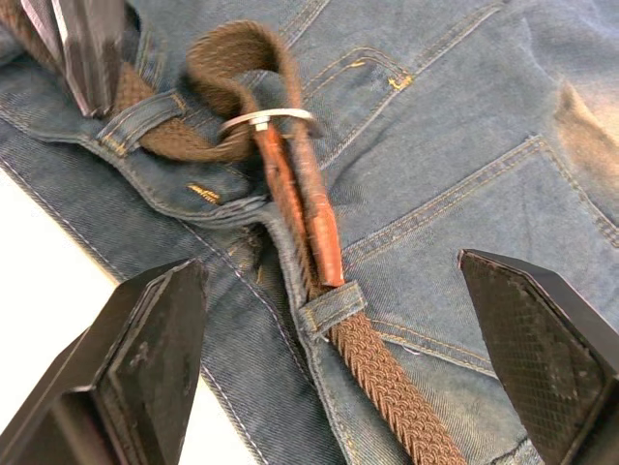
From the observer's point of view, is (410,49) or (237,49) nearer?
(237,49)

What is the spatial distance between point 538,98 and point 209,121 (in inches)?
9.33

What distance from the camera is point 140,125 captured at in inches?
6.72

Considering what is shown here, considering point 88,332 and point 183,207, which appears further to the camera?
point 183,207

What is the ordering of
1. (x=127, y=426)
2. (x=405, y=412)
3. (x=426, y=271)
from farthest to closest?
(x=426, y=271) → (x=405, y=412) → (x=127, y=426)

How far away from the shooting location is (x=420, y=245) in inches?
8.58

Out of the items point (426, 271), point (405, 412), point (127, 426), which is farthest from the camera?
point (426, 271)

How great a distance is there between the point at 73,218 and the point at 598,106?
14.01 inches

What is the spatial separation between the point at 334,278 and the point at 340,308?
15 mm

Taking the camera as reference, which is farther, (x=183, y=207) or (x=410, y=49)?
(x=410, y=49)

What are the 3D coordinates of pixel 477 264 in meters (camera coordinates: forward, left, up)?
(0.093, -0.041, -0.009)

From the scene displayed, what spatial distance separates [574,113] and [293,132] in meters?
0.23

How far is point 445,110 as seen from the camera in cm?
25.1

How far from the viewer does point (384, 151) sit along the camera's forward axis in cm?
23.0

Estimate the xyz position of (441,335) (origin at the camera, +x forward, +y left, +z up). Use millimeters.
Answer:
(203, -70, -58)

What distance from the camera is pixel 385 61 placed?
0.25 meters

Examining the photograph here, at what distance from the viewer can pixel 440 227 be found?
226 millimetres

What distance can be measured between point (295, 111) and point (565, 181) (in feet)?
0.68

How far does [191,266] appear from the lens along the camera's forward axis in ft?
0.29

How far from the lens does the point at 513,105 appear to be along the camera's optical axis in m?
0.27

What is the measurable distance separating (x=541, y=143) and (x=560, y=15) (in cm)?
11.1

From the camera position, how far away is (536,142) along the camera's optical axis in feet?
0.87

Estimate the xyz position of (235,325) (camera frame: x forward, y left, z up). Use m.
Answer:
(0.172, 0.034, -0.044)
